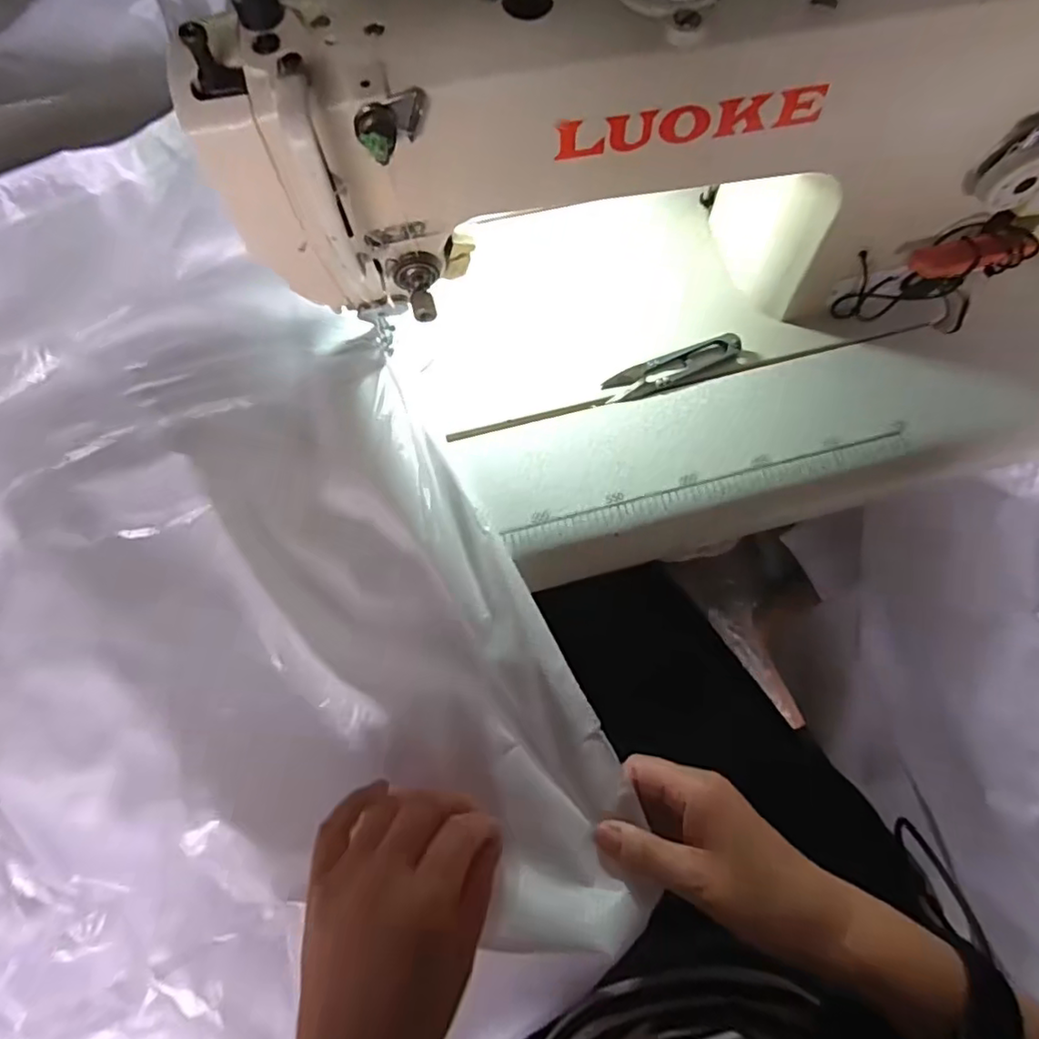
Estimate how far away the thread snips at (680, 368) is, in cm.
44.3
